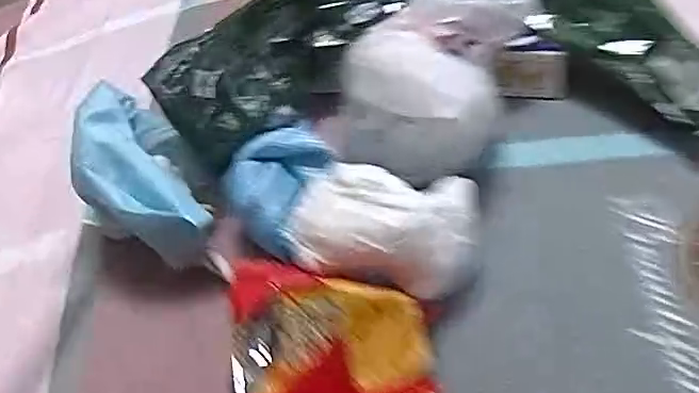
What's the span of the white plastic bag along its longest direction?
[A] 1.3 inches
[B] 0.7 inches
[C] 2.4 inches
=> C
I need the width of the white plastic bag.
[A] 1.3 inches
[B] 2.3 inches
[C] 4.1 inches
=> A
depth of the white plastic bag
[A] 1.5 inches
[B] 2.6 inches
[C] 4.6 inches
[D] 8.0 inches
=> D
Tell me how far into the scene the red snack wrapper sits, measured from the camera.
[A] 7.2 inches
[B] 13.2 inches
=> A
